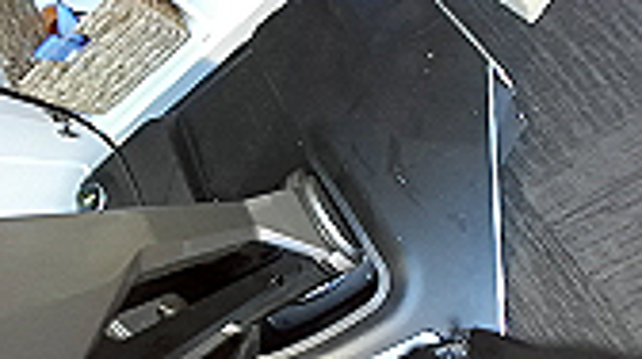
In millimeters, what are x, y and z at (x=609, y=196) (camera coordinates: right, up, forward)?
(512, -24, 568)

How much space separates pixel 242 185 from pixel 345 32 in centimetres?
26.0

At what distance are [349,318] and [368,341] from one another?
3.6 cm

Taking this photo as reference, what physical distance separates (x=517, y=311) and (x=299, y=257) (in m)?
0.53

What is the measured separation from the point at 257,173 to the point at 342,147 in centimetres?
14.2

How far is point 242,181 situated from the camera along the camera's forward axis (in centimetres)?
50.5

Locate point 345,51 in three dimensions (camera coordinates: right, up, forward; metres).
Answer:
(0.045, 0.174, 0.441)

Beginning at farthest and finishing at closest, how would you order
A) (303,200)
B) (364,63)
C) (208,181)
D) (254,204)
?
(208,181)
(364,63)
(303,200)
(254,204)

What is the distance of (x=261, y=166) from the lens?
497 millimetres

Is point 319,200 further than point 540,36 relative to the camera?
No

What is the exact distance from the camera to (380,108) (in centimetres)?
41.5

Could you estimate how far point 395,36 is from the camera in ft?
1.37

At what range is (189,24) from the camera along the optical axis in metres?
0.74

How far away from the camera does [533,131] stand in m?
0.61

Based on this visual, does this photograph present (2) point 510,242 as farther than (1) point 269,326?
Yes

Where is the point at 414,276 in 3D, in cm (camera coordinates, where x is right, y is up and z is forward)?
(11.7, -10.7, 37.7)

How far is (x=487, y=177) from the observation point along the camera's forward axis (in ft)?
1.20

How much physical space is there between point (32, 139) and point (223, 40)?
43.0 cm

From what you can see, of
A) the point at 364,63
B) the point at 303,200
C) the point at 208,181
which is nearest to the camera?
the point at 303,200

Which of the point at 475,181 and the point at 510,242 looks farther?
the point at 510,242

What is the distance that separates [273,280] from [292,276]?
27mm

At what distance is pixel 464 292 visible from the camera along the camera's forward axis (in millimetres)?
359

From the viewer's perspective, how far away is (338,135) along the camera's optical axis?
43.0 cm
